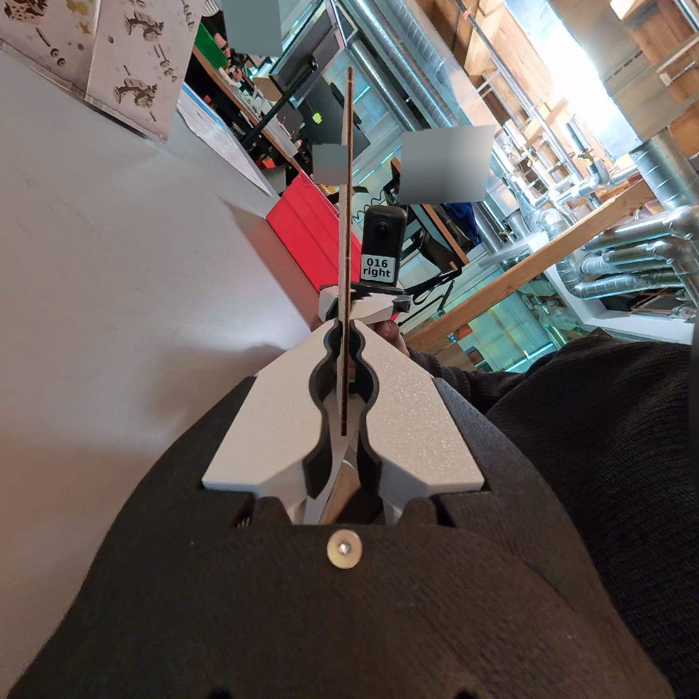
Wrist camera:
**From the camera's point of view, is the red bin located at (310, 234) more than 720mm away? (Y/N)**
N

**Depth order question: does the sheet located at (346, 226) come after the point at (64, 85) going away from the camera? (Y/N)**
N

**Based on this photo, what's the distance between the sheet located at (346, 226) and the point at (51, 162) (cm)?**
20.0cm

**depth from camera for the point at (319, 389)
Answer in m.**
0.096m

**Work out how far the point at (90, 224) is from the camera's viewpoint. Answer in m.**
0.179m

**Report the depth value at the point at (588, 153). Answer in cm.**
238.0cm

